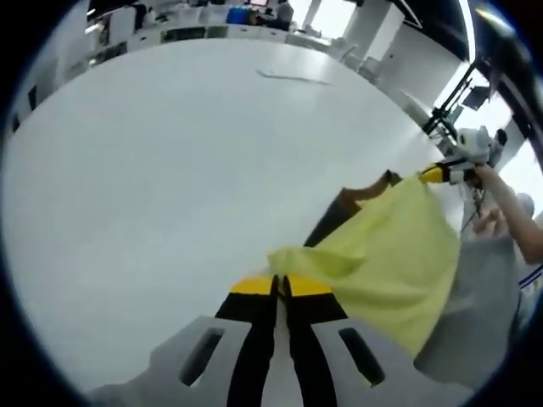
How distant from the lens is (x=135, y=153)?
16.0 cm

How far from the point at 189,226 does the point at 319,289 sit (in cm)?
11.5

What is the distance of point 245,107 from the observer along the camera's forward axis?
0.839 ft

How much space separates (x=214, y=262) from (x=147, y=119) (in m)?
0.229

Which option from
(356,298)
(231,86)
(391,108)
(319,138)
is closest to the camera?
(356,298)

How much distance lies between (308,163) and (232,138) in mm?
99

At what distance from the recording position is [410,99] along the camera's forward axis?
1.502 meters

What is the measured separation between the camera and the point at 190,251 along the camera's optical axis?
131mm

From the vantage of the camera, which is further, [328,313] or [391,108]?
[391,108]

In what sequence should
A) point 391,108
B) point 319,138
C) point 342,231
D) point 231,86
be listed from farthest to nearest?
1. point 391,108
2. point 231,86
3. point 319,138
4. point 342,231

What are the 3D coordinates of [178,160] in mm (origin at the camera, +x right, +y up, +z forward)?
(-109, 42, 172)

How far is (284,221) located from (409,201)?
191 millimetres

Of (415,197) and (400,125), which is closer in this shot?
(415,197)

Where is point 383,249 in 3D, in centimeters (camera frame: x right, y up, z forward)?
(10.9, -5.2, 15.8)

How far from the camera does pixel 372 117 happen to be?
40.2 cm

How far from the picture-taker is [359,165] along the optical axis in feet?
0.824

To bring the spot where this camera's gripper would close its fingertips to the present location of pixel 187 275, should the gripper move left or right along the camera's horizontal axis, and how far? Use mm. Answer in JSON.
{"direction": "left", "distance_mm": 69}

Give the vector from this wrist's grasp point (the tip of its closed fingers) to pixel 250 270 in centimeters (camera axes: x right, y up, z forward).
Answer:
(-2.0, -0.7, 1.3)

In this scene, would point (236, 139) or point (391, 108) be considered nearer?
point (236, 139)

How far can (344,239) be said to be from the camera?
152 mm

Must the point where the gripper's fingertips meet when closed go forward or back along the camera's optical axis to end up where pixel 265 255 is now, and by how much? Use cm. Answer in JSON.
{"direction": "forward", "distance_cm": 2.3}

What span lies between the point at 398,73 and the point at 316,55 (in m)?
4.359

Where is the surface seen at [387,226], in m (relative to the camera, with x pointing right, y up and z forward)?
(0.124, -0.031, 0.176)

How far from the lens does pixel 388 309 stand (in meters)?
0.123

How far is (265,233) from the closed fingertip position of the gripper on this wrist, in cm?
4.0

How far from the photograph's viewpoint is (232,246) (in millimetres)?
143

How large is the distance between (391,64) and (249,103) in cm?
525.2
